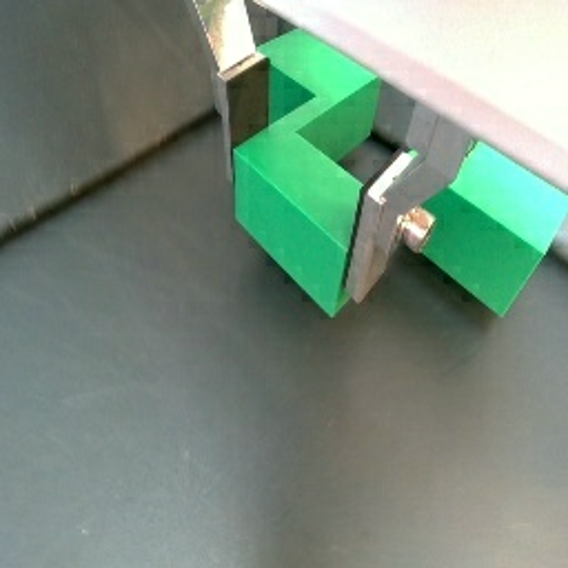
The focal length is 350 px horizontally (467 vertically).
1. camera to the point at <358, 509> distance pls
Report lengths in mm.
Looks like 122 mm.
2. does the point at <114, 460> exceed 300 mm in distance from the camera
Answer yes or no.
No.
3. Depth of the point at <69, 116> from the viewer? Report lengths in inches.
I'd estimate 7.4 in.
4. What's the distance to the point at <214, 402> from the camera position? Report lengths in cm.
Approximately 14.0 cm.
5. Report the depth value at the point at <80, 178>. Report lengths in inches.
It's 7.5 in away.
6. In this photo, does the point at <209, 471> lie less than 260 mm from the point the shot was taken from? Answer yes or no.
Yes.
